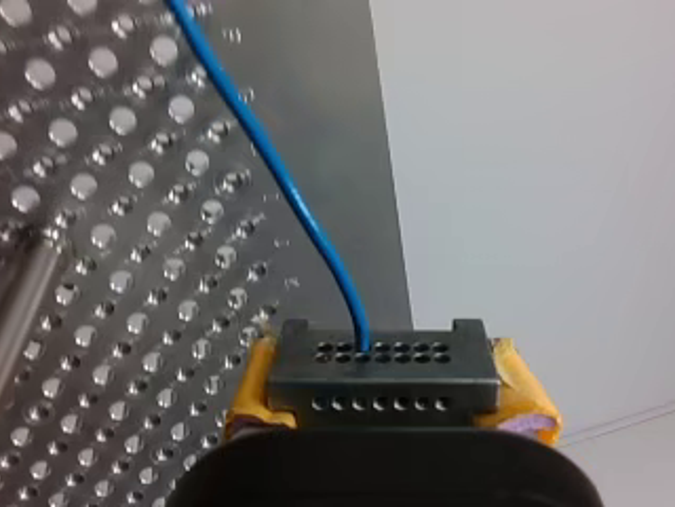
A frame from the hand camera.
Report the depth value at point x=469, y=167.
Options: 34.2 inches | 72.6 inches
34.2 inches
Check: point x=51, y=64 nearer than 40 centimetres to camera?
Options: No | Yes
Yes
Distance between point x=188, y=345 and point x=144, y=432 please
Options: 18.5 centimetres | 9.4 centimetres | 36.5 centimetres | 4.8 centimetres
4.8 centimetres
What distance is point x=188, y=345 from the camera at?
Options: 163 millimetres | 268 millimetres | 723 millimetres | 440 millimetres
268 millimetres
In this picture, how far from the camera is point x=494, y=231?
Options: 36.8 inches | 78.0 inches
36.8 inches
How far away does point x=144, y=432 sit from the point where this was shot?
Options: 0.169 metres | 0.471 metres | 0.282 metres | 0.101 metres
0.282 metres
